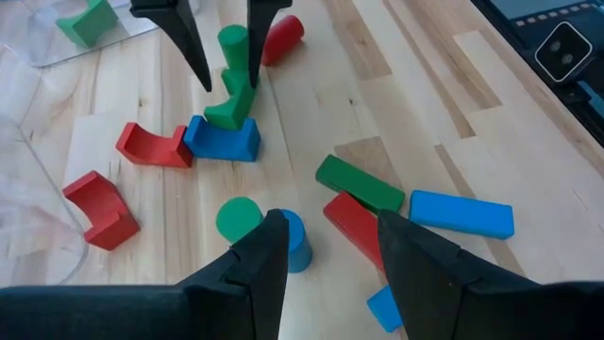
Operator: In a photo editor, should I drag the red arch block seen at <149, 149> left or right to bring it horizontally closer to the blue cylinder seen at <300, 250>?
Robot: Right
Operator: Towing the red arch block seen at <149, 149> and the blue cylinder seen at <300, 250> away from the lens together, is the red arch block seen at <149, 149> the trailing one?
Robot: No
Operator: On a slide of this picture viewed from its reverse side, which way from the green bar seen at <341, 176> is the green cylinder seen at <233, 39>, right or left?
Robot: Right
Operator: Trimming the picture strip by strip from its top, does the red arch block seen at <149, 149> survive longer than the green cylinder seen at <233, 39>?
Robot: Yes
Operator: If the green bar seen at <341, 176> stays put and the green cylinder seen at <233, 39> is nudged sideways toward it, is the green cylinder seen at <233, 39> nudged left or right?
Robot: Right
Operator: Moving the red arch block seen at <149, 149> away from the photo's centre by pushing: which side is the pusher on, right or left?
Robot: Right
